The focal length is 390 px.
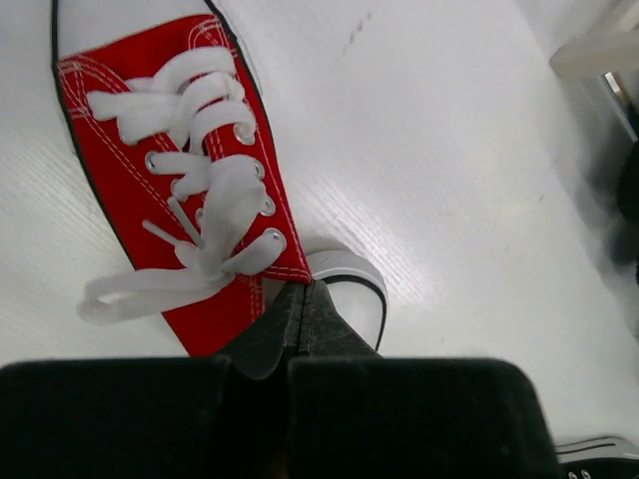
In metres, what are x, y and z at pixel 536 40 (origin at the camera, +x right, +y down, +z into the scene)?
(0.140, -0.134, 0.252)

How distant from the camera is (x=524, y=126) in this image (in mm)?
267

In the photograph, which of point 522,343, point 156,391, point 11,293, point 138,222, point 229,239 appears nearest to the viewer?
point 156,391

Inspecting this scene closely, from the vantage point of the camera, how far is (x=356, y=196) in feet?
0.806

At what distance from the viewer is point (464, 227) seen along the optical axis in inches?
10.86

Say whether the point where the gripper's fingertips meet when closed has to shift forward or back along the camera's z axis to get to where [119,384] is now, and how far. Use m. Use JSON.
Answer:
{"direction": "back", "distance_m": 0.117}

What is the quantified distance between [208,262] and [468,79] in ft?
0.658

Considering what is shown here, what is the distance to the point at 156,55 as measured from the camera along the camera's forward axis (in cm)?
15.4

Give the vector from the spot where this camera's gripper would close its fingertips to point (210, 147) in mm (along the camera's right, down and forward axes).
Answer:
(-37, -54, 0)

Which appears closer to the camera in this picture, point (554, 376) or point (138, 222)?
point (138, 222)

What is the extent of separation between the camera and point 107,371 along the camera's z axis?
0.111ft

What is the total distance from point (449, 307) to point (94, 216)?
241 mm

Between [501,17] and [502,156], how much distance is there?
0.086 metres

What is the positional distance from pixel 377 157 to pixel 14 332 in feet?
0.748

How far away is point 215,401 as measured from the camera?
37 millimetres

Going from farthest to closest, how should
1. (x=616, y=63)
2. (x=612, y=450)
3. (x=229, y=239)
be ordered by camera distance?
(x=612, y=450), (x=616, y=63), (x=229, y=239)

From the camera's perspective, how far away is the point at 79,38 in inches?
7.20

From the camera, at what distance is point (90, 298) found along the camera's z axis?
20.9cm

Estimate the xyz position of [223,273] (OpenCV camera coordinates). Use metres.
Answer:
(-0.038, 0.011, 0.149)

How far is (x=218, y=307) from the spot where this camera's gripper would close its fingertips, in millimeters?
39

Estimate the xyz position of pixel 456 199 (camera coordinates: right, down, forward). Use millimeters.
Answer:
(92, -32, 268)

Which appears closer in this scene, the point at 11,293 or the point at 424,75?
the point at 11,293

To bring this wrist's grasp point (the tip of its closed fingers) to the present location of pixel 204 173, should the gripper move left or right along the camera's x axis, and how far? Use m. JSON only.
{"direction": "left", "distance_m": 0.040}

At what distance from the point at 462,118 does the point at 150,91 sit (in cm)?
18.9

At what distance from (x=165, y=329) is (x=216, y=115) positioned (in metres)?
0.141

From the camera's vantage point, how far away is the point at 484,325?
0.307 metres

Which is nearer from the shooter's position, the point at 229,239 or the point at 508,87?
the point at 229,239
